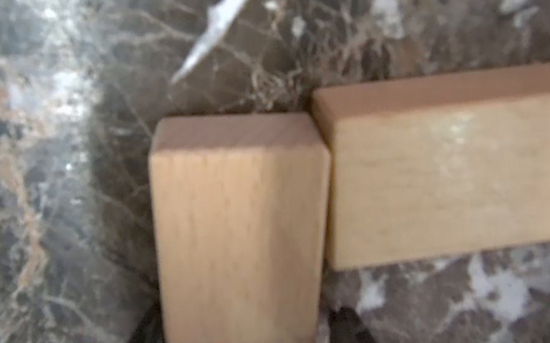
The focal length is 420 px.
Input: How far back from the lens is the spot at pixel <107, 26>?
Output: Estimated at 2.6 in.
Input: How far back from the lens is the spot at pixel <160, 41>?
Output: Estimated at 2.7 in.
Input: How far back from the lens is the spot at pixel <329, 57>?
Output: Estimated at 3.0 in.
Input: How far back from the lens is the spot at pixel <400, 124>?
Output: Estimated at 2.7 in.
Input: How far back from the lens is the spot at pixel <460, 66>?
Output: Estimated at 3.2 in.
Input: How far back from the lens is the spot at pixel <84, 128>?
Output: Estimated at 3.0 in.
